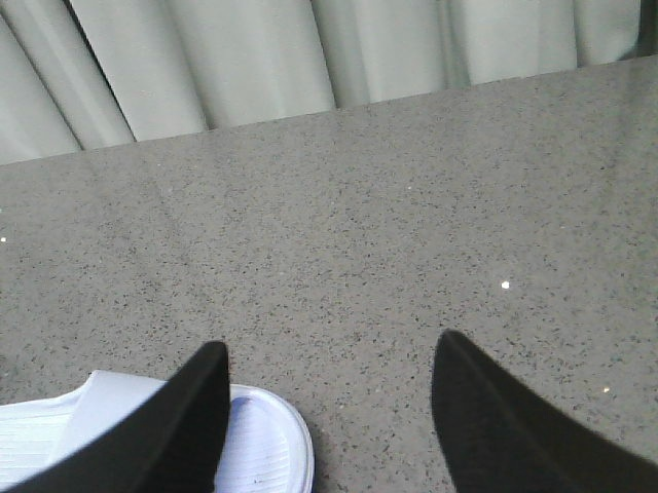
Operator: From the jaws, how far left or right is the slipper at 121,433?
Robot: left: 3.3 cm
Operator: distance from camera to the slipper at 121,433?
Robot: 7.7 cm
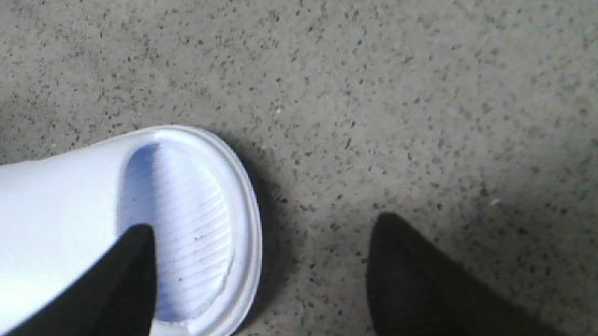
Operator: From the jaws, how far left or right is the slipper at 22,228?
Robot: left: 9.3 cm
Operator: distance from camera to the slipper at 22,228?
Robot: 20.5 cm
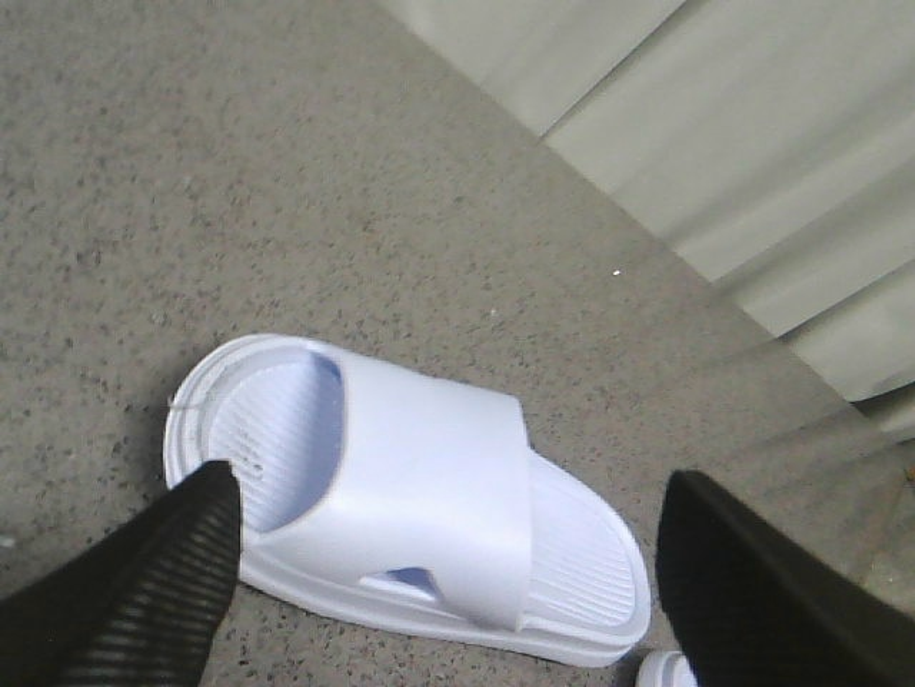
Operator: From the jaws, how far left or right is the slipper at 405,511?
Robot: left: 1.6 cm
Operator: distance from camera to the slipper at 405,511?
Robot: 23.4 cm
